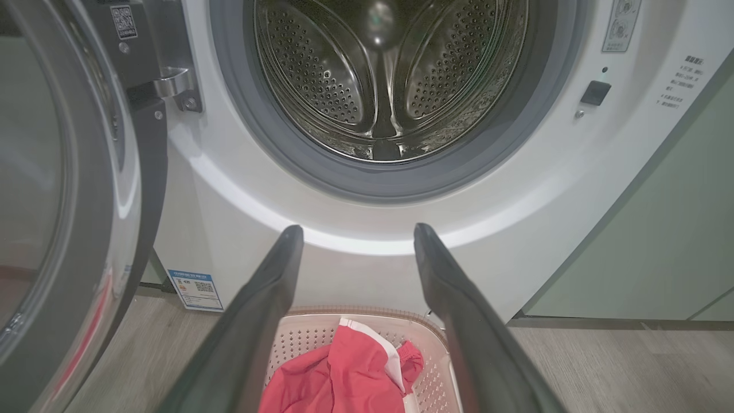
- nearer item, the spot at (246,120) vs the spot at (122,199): The spot at (122,199)
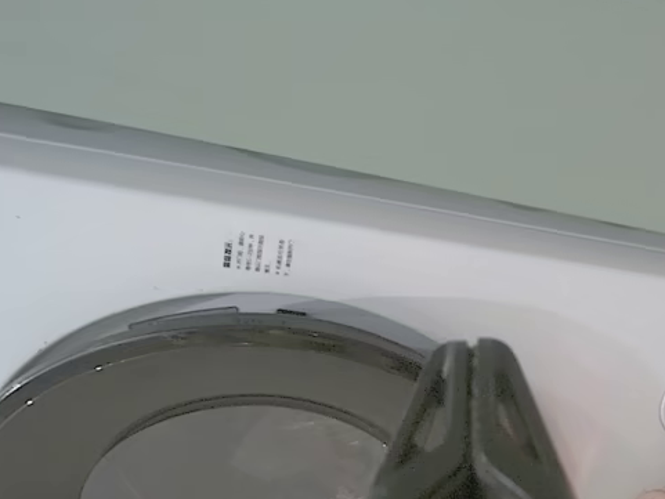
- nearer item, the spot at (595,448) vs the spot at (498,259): The spot at (498,259)
